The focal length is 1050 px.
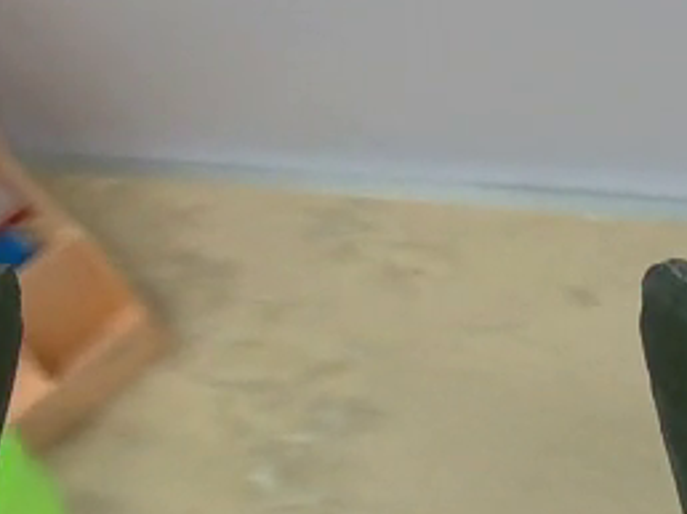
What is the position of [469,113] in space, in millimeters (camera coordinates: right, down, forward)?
(91, -105, 753)

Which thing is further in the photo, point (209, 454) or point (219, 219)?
point (219, 219)

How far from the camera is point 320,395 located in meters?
0.710

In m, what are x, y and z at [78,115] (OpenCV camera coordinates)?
(-0.240, -0.128, 0.939)

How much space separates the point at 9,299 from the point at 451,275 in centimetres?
60.8

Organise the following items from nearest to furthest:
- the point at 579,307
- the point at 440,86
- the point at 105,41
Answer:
the point at 579,307 → the point at 440,86 → the point at 105,41

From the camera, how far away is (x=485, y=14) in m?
0.677

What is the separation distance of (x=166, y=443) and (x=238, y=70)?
0.289 m

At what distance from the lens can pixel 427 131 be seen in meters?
0.786

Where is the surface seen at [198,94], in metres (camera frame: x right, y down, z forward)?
(-0.119, -0.134, 0.850)

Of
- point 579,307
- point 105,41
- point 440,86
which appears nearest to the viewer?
point 579,307

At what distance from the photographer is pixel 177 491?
69.6 cm

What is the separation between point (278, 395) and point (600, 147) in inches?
11.11

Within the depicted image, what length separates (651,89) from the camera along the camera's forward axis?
2.215 feet

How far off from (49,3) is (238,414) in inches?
14.51

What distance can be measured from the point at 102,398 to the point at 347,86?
11.38 inches

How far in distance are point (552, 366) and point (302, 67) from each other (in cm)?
29.0

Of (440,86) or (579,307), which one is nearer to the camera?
(579,307)

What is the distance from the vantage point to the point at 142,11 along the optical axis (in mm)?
797

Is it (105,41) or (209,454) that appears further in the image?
(105,41)

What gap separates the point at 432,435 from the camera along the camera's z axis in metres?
0.665

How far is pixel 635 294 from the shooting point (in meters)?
0.686

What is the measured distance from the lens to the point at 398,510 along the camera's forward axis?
0.640 meters
